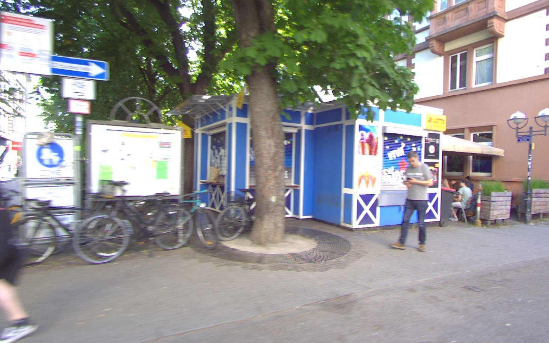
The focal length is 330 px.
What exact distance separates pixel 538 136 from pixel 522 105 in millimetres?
1330

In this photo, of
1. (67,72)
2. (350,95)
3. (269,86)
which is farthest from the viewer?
(350,95)

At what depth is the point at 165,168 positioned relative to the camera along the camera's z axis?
5485 millimetres

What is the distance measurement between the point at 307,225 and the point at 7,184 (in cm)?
707

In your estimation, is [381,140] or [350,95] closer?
[350,95]

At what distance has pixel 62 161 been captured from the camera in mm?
4912

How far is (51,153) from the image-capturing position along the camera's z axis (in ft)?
15.8

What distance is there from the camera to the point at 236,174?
25.6 feet

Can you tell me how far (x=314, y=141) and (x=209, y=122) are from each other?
324 centimetres

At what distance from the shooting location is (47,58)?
487 centimetres

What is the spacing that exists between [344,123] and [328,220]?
2380 millimetres

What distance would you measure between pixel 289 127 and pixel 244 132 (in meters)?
1.54

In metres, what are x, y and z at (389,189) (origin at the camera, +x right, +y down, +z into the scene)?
(2.80, 0.43, 8.02)

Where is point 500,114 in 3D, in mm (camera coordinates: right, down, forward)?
(9356, -2266, 13609)

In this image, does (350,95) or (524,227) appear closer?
(350,95)

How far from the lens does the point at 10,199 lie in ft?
8.16

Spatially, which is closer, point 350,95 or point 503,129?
point 350,95

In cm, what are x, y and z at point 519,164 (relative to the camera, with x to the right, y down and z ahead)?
(954, -25, 1282)

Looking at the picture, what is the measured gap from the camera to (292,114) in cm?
859

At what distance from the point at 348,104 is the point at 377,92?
6.30 feet

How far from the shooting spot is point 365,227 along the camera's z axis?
25.0 feet

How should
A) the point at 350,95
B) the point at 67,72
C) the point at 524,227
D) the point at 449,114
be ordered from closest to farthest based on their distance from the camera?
1. the point at 67,72
2. the point at 350,95
3. the point at 524,227
4. the point at 449,114

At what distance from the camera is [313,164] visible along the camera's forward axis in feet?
28.8
